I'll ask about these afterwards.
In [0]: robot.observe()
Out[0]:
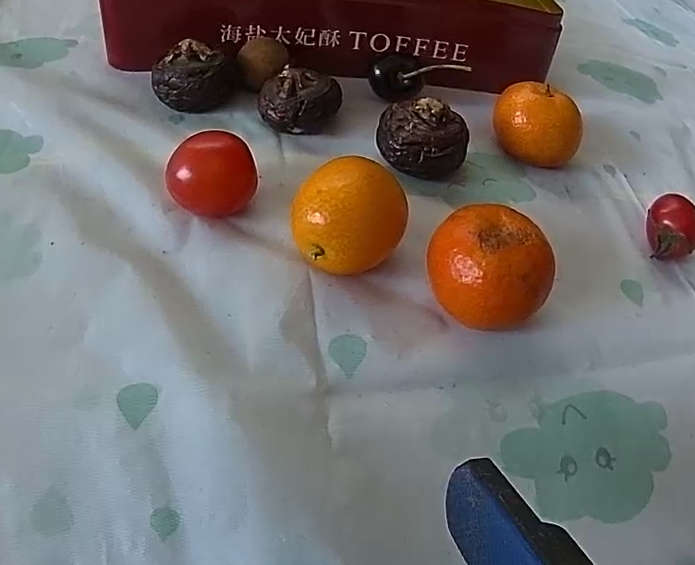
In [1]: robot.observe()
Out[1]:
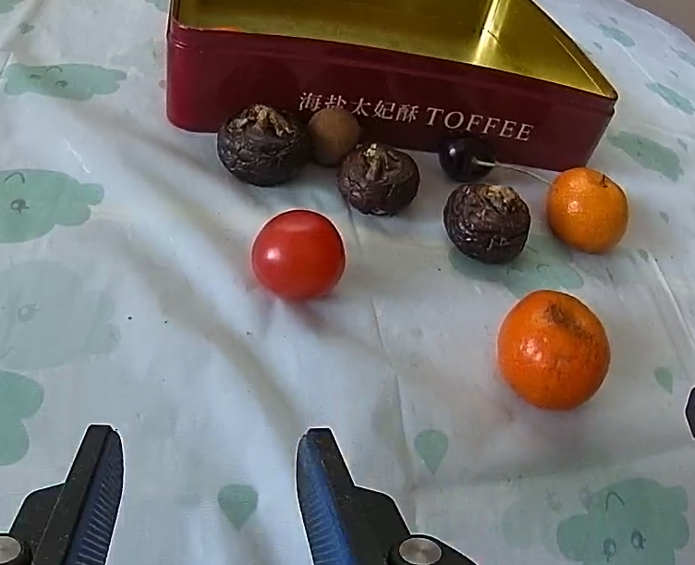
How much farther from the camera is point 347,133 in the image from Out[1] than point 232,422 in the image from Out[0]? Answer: 92 mm.
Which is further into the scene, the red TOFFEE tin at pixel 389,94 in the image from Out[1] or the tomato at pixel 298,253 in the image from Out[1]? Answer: The red TOFFEE tin.
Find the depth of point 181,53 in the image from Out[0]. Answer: 223 mm.
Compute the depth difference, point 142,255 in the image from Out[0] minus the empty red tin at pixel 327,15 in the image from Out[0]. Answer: -60 mm.
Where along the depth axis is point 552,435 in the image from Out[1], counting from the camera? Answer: 191 mm.
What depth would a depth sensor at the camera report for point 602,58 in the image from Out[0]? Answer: 355 mm.
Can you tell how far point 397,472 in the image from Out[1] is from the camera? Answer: 167 mm.
